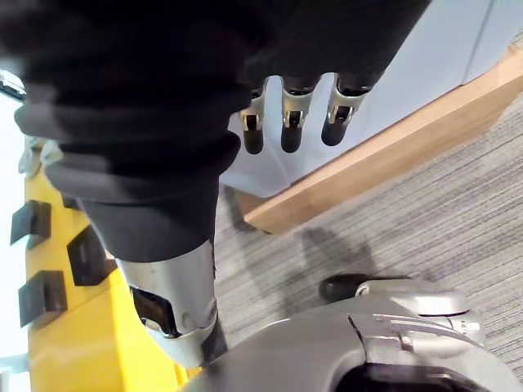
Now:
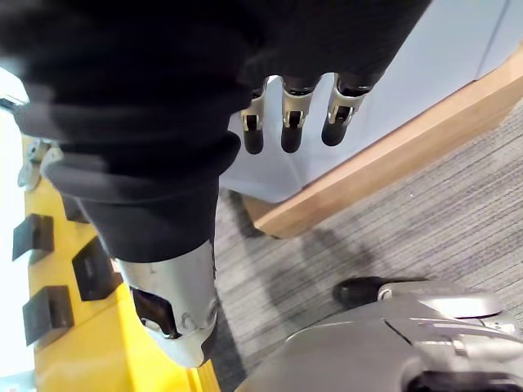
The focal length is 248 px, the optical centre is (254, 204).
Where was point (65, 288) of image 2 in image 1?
[60, 273]
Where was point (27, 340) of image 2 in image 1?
[21, 321]
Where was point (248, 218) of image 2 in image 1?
[240, 212]
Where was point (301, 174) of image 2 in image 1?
[290, 170]
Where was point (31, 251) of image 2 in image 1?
[28, 237]
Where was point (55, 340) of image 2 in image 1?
[48, 323]
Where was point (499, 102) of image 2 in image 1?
[487, 107]
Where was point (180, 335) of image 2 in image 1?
on the gripper
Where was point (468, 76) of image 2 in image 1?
[455, 81]
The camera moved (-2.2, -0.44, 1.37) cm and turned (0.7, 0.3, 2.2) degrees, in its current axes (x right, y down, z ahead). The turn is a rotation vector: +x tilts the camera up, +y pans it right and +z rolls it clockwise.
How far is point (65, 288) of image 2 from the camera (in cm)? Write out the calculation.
Same point in image 1: (60, 273)
Lens distortion: small
Without the rotation = (60, 273) rotated by (-0.7, -0.3, -2.2) degrees = (60, 284)
Parallax in x = 60 − 65 = -5 px, too small to triangulate
Depth by eye ≈ 61.0 cm
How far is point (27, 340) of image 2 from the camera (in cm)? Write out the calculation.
Same point in image 1: (21, 321)
Lens distortion: small
Without the rotation = (21, 321) rotated by (-0.7, -0.3, -2.2) degrees = (22, 334)
Parallax in y = 334 − 340 = -6 px, too small to triangulate
Depth by eye ≈ 55.8 cm
